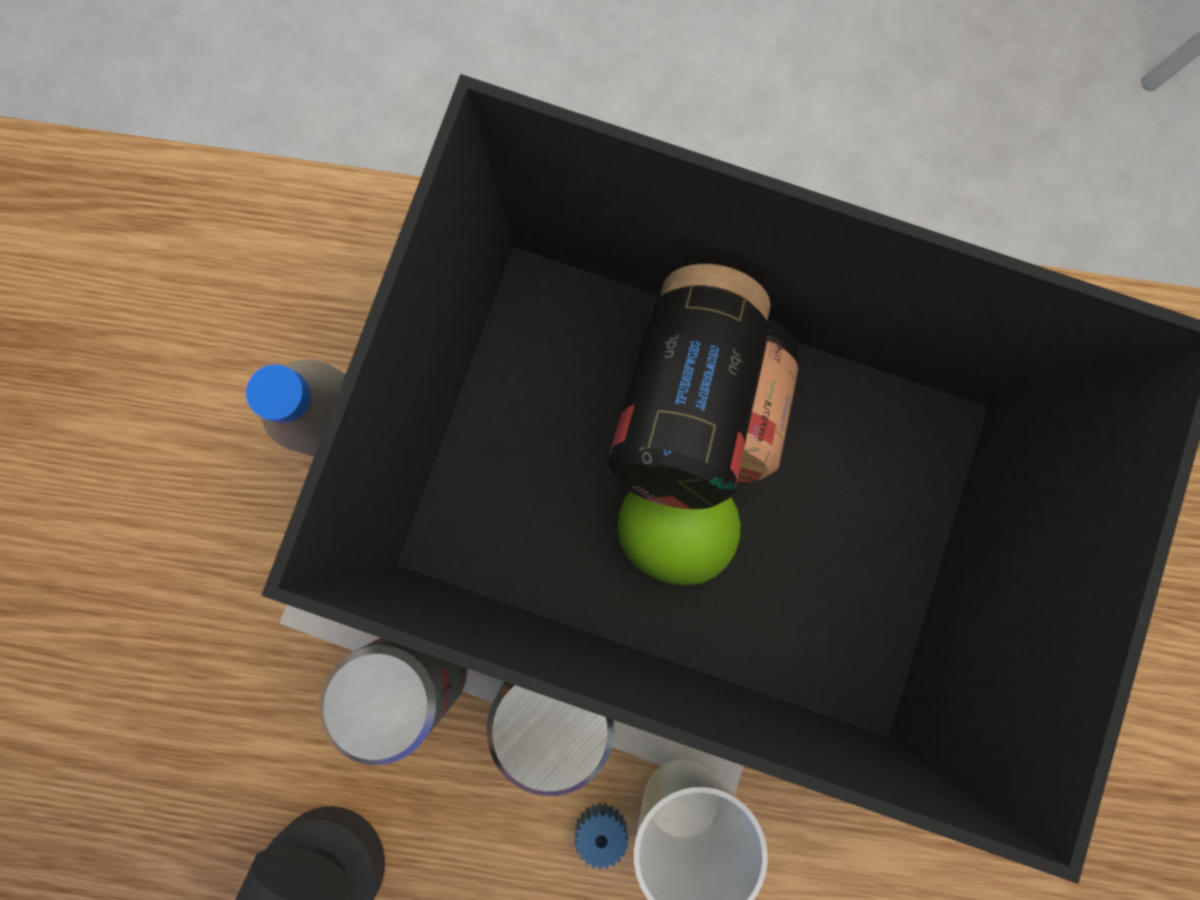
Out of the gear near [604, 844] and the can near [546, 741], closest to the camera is the can.
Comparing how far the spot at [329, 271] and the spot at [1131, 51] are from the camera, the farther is the spot at [1131, 51].
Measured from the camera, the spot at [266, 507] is 0.583 meters away.
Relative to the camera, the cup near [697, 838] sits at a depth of 0.552 meters.
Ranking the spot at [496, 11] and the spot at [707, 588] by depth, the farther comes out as the spot at [496, 11].
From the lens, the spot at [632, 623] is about 0.572 meters away.
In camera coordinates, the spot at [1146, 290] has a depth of 0.602 meters.
